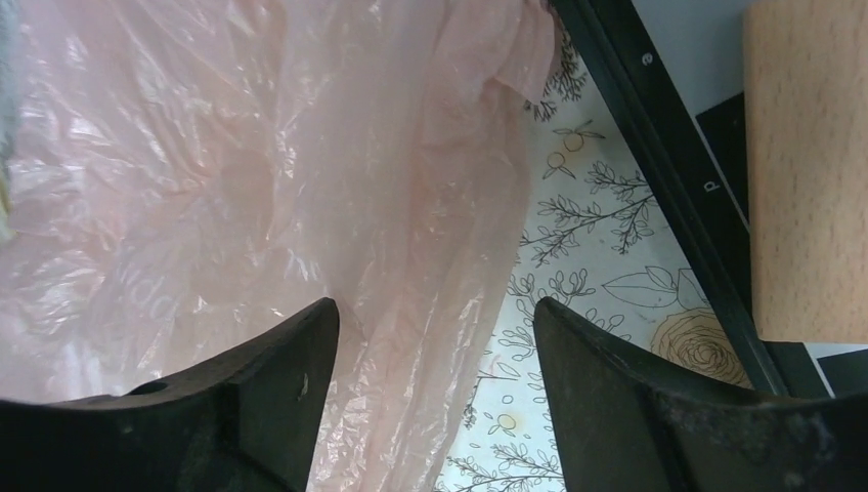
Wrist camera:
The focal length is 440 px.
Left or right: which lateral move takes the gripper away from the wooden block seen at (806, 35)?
Left
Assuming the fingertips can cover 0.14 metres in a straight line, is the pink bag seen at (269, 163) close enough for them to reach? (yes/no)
Yes
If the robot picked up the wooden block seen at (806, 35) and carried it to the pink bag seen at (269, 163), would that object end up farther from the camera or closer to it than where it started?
Farther
